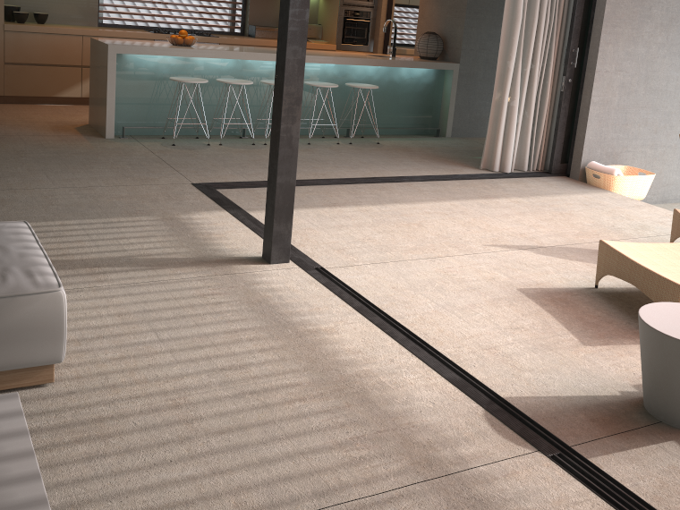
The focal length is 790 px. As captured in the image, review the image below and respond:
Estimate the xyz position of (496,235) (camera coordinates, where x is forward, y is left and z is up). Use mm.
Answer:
(5623, -1113, 138)

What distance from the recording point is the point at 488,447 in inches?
115

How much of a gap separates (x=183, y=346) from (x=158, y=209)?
216 centimetres

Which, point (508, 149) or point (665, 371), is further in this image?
point (508, 149)

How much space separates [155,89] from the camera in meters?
7.84

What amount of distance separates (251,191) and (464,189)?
1953mm

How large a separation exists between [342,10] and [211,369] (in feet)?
26.9

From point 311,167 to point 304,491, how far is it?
15.9ft

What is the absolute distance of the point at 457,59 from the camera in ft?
30.5

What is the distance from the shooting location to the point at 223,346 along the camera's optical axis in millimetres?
3506

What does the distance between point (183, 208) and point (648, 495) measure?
3.69 metres

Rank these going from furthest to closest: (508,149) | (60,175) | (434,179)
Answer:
(508,149) > (434,179) > (60,175)

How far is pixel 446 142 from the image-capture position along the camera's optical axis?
915 cm

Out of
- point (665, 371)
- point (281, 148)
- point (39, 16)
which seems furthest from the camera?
point (39, 16)

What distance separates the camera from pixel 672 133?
27.0 feet

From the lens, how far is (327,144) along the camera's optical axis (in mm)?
8355

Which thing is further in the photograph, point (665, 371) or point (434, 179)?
point (434, 179)

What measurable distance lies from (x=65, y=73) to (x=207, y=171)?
11.6ft

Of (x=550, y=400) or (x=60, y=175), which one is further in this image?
(x=60, y=175)

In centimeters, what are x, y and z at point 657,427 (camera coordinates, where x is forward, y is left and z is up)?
(319, -126, -68)

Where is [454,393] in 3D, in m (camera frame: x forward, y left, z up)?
(3.28, -0.46, -0.56)

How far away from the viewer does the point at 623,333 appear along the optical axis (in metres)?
4.09

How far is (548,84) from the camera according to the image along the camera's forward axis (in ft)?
25.2
